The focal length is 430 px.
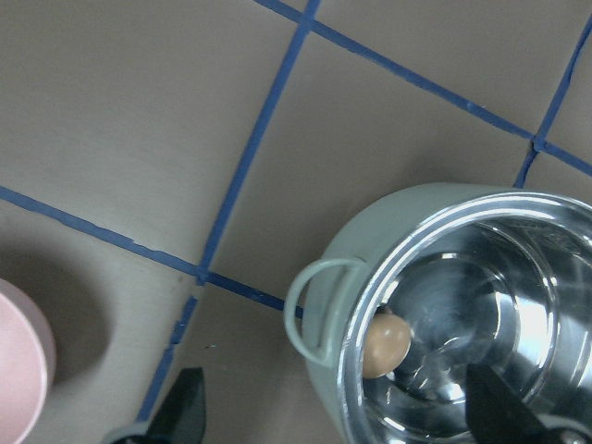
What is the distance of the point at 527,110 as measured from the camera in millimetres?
408

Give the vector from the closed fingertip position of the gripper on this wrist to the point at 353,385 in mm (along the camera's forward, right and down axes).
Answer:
(105, 22, 43)

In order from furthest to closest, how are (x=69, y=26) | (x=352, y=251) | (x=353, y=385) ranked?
(x=69, y=26), (x=352, y=251), (x=353, y=385)

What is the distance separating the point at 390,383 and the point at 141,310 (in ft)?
0.728

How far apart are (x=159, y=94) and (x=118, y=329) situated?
8.03 inches

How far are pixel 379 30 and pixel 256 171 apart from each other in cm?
16.7

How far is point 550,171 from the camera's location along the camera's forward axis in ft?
1.366

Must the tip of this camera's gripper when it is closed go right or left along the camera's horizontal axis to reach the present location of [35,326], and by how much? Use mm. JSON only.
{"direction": "left", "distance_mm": 196}

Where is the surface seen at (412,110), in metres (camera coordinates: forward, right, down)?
(0.392, 0.104, -0.103)

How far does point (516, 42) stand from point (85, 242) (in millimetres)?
429

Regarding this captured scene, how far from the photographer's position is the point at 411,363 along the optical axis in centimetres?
36.5

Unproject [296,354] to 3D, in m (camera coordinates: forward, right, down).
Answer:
(0.395, -0.002, 0.121)

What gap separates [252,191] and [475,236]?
0.635 ft

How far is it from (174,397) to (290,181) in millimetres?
272

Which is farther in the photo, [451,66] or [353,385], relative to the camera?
[451,66]

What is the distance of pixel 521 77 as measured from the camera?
0.404 meters

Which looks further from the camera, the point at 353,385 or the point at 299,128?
the point at 299,128

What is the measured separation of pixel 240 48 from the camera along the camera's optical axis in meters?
0.366

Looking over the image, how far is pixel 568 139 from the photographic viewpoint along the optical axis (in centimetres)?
41.6

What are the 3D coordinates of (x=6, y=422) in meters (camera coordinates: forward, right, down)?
(0.329, -0.225, 0.153)

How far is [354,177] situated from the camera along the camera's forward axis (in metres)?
0.389

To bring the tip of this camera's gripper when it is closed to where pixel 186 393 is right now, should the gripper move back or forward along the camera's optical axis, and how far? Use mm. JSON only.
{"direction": "back", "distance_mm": 32}

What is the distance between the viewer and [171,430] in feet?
0.366

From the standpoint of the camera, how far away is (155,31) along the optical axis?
355 millimetres

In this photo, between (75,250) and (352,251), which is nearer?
(352,251)

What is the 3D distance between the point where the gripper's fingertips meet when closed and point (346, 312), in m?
0.107

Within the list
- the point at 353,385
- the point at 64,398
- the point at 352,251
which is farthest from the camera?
the point at 64,398
